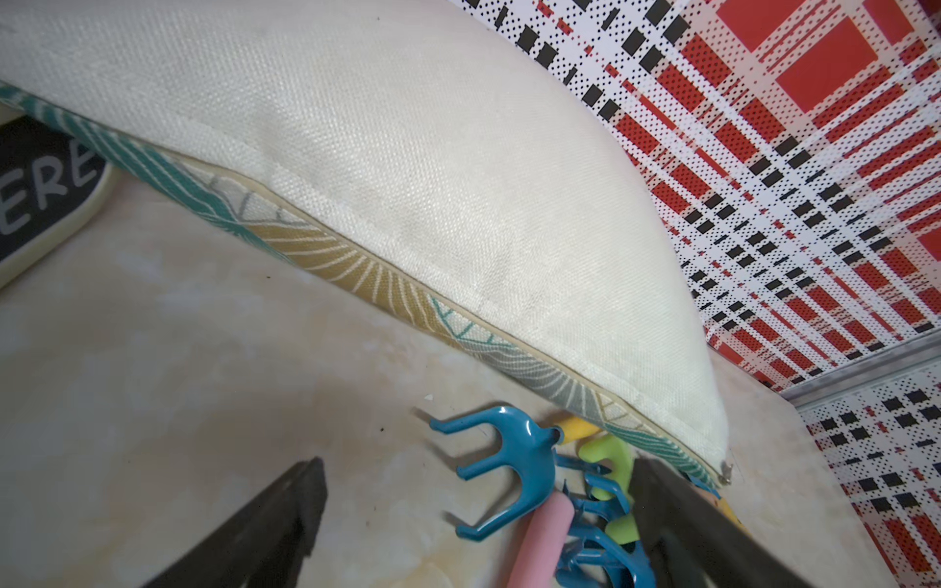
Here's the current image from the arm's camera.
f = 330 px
[request] How far in the gripper's pointing direction does the pink handle at (x=544, y=542) lie beyond the fingertips in cm? Roughly is fine. Answer in JSON.
[reply] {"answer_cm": 6}
[request] find the forward offset of the cream pillow at (x=360, y=133) from the fingertips along the tool axis
[cm] Roughly is fine. Answer in JSON.
[reply] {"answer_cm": 10}
[request] Which side would I find the pink handle at (x=544, y=542) on relative to my fingers, left or right? Answer in JSON.
[reply] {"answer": "right"}
[request] What lateral and vertical jog brings the TCP onto the line toward the cream pillow at (x=360, y=133) in cm? Roughly is fine. Answer in JSON. Use signs: + is left and up.
[reply] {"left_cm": 5, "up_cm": 8}
[request] Which way, up or down in the wrist camera picture, should the jaws move so they point straight at the pink handle at (x=544, y=542)? Answer in JSON.
[reply] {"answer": "down"}
